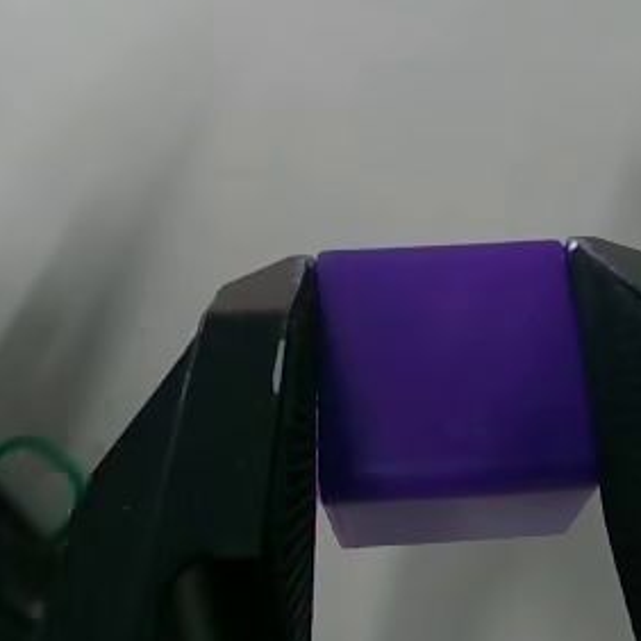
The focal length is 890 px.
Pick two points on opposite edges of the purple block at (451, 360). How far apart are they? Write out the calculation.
Actual size: about 3.3 cm
Edges: (446, 248), (460, 539)
Apparent size = sqrt((460 - 446)^2 + (539 - 248)^2) = 291 px
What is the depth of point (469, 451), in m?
0.087
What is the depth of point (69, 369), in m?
0.210
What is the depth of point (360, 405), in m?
0.090
